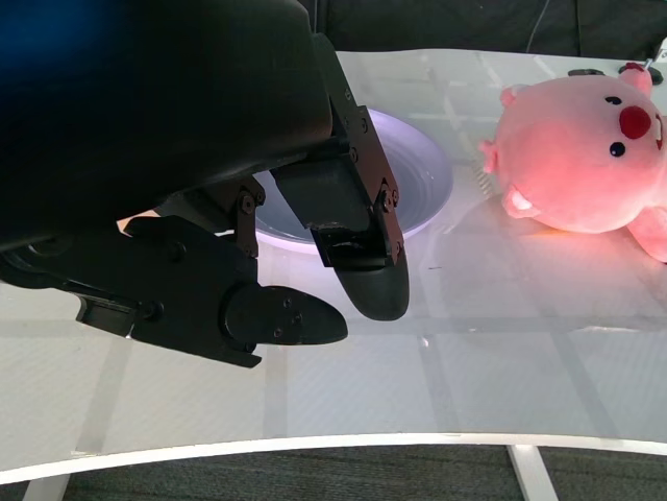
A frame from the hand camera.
Range to point column 626, row 390 (millimetres)? 237 mm
Estimate the true distance between point column 613, row 198 and point column 626, row 390. In millimetres, please. 123 mm
Estimate how far from the lens point column 274, row 326 is. In millimetres, please. 120 mm
In terms of distance to the camera, which is greater: point column 429, row 347 or point column 484, row 41? Point column 484, row 41
What's the z-distance of point column 469, row 140 from the camera (millimetres)? 425 mm
Depth to point column 613, row 198, please. In millimetres, please. 274 mm
Tell me the distance from the viewpoint to point column 569, row 243. In millimetres, please. 325 mm
Give me the direct distance from point column 429, row 347 to point column 569, row 243. In millimetres, please. 163 mm
